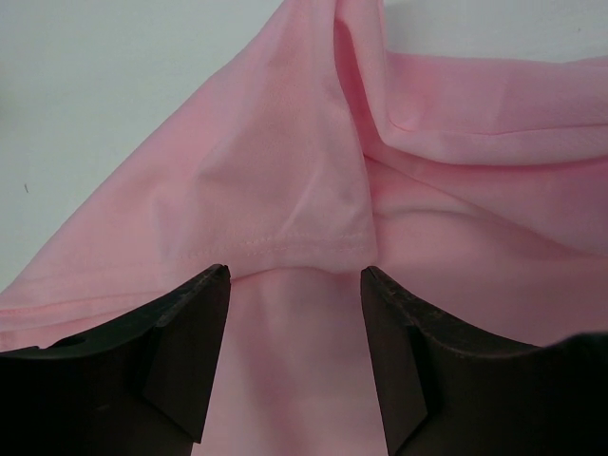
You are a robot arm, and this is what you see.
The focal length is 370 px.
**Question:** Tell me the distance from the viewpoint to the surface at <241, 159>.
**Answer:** 6.9 inches

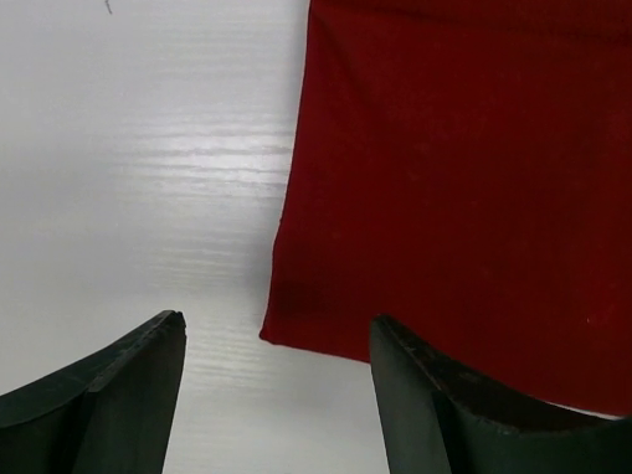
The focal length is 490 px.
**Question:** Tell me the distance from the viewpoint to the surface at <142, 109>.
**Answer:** 8.3 inches

